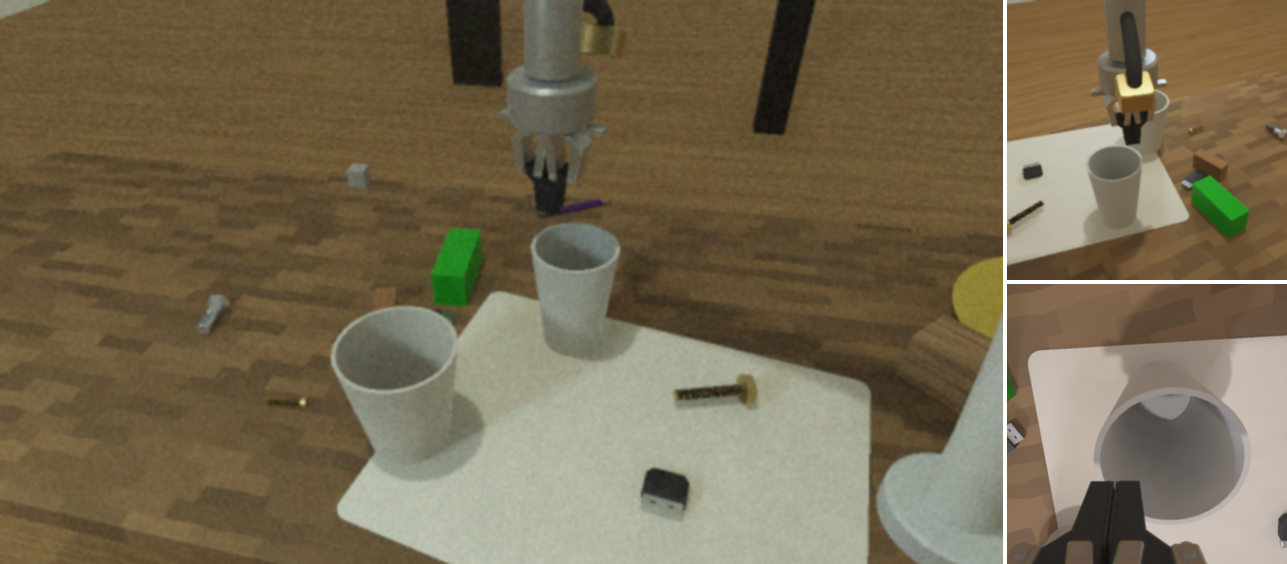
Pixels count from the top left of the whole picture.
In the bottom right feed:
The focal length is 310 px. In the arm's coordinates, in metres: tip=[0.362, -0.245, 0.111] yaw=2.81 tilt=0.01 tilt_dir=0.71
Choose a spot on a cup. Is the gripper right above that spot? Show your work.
Cup: at (1174, 445)
Where the gripper would land: (1128, 396)
Gap right in the picture ≈ 0.032 m
Gap up in the picture ≈ -0.027 m
Picture right, in the arm's axes = (cos(yaw), sin(yaw)) = (cos(2.81), sin(2.81)) = (-0.946, 0.326)
Picture up, in the arm's axes = (-sin(yaw), cos(yaw)) = (-0.326, -0.946)
Move = gap right · picture right + gap up · picture up = 0.032 · (-0.946, 0.326) + (-0.027) · (-0.326, -0.946) = (-0.021, 0.036) m
Target = tip + move = (0.362, -0.245) + (-0.021, 0.036) = (0.341, -0.209) m
Length of the move = √((-0.021)² + 0.036²) = 0.042 m
Lined up (within 0.02 m)? 0.042 ≥ 0.02, so no
